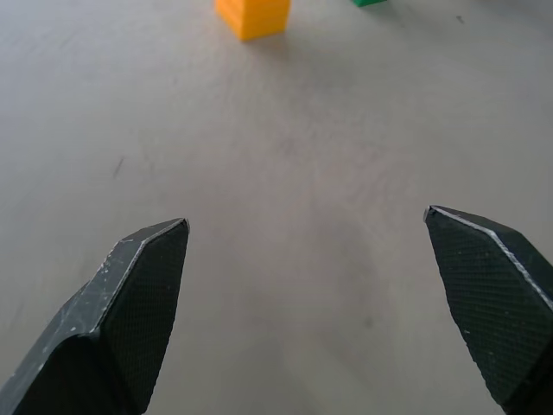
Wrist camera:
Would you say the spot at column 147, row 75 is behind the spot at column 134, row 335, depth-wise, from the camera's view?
Yes
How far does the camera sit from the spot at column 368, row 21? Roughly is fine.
Around 22 cm
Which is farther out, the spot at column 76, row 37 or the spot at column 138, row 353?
The spot at column 76, row 37
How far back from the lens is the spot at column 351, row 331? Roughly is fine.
Around 12 cm
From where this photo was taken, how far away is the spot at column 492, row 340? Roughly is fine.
Around 7 cm
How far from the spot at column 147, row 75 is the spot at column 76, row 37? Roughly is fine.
Around 4 cm
